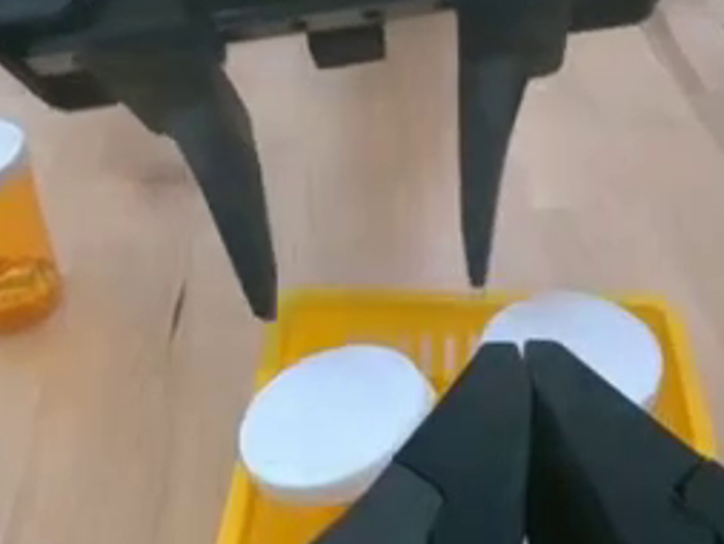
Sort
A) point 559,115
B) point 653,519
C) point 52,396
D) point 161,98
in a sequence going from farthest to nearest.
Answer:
1. point 559,115
2. point 52,396
3. point 161,98
4. point 653,519

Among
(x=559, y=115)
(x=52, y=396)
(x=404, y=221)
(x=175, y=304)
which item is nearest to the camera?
(x=52, y=396)

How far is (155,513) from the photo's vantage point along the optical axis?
282mm

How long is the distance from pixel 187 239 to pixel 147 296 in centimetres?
3.6

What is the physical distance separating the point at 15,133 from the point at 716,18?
382mm

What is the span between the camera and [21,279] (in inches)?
13.35

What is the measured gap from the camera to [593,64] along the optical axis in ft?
1.56

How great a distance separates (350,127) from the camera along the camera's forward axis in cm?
44.2

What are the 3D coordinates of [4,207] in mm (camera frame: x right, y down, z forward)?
(-118, -22, 318)

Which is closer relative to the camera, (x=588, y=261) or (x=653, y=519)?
(x=653, y=519)

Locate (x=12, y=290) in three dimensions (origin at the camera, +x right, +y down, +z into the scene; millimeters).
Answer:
(-122, 6, 340)

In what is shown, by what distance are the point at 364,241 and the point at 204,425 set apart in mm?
105

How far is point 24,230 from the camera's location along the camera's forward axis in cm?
33.1

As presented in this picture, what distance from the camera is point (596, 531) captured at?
0.235 feet

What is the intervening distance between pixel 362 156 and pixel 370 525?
365 millimetres

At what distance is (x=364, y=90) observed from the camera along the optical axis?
47.0 centimetres

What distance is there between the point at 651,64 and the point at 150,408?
312mm

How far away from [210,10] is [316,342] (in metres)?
0.10

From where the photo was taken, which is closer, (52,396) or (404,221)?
(52,396)

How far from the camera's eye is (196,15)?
234mm

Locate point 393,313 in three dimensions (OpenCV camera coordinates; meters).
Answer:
(0.010, 0.012, 0.265)

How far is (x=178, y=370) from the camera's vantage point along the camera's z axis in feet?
1.07
